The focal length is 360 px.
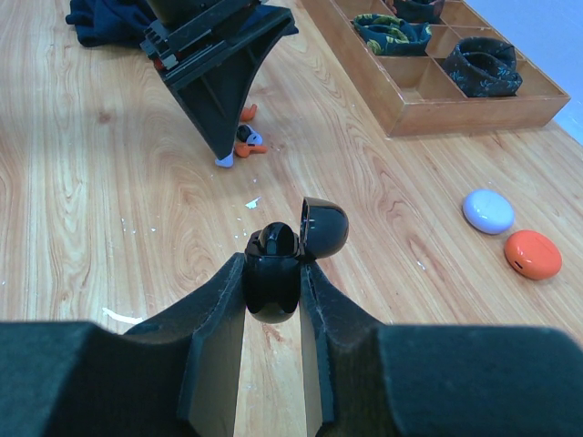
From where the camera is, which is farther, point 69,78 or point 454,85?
point 454,85

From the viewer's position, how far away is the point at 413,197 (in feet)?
1.191

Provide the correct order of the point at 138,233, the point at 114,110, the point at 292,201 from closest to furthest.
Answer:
the point at 138,233
the point at 292,201
the point at 114,110

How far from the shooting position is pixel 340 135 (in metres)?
0.400

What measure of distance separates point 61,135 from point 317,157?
0.803 feet

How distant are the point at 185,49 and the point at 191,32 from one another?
0.041 ft

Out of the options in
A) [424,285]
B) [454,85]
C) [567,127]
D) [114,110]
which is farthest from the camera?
[567,127]

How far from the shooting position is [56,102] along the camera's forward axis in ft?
1.139

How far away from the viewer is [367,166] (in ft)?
1.241

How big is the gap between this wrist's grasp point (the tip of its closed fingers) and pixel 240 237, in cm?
15.1

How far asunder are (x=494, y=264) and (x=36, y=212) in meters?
0.398

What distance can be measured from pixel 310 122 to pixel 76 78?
0.255 meters

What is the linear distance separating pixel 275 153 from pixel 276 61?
172 millimetres

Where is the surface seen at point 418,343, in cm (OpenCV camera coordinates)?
(1.2, 1.2, 3.3)

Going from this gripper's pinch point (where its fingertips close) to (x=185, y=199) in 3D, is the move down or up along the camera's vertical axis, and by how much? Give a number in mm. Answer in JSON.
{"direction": "up", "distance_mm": 34}

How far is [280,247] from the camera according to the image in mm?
126

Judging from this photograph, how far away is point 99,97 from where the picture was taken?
0.362 meters

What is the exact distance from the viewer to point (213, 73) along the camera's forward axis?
0.840 feet

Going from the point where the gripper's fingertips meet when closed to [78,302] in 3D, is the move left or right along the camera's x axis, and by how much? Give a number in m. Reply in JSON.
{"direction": "left", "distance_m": 0.138}

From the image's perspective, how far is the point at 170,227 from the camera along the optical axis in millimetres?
289

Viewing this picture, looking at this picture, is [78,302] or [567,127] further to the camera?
[567,127]

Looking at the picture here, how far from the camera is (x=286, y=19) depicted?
9.69 inches

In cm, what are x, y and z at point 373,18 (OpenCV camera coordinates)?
(11.3, -26.4, 47.0)

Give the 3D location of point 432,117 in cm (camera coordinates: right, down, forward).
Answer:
(16.5, -11.3, 40.7)

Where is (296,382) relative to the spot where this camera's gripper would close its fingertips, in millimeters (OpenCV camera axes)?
(12, 93, 89)

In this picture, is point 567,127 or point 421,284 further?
point 567,127

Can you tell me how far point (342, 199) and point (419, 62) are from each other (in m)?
0.238
